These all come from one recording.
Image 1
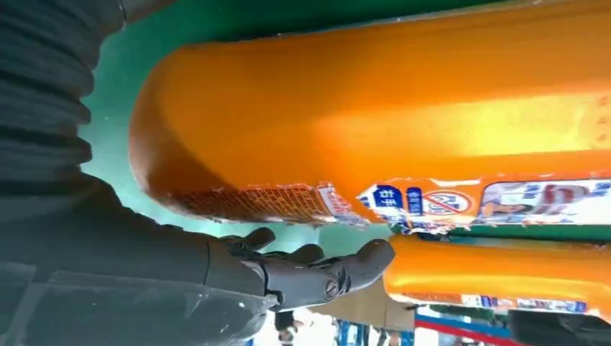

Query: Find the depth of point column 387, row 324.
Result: 28.9 inches.
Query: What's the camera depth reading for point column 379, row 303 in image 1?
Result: 29.4 inches.
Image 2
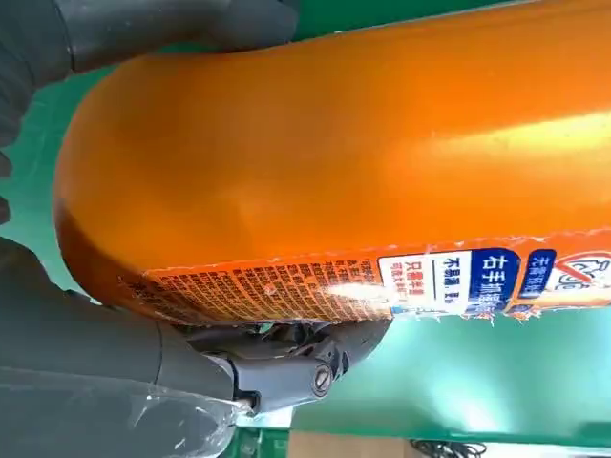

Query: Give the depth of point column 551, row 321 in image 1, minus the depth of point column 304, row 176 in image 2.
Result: 24.1 inches.
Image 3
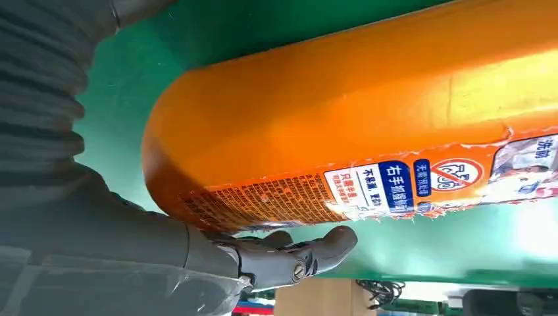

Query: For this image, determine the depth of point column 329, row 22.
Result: 3.9 inches.
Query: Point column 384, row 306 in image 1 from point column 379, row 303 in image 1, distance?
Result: 0.6 inches.
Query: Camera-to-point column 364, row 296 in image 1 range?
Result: 30.2 inches.
